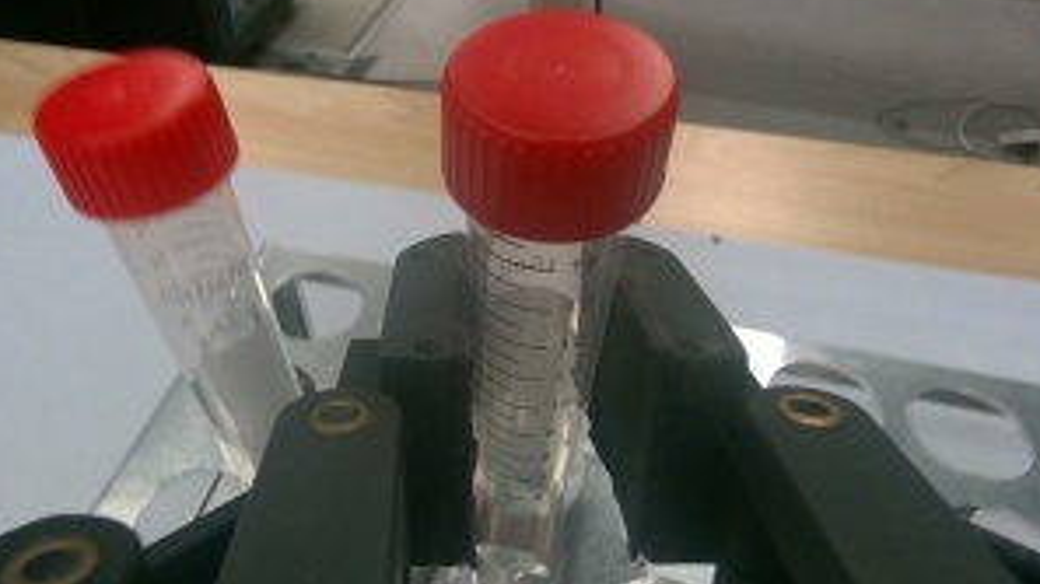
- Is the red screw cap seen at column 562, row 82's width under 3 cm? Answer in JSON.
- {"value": true}
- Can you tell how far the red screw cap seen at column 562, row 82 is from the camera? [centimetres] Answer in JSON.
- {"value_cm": 5.7}
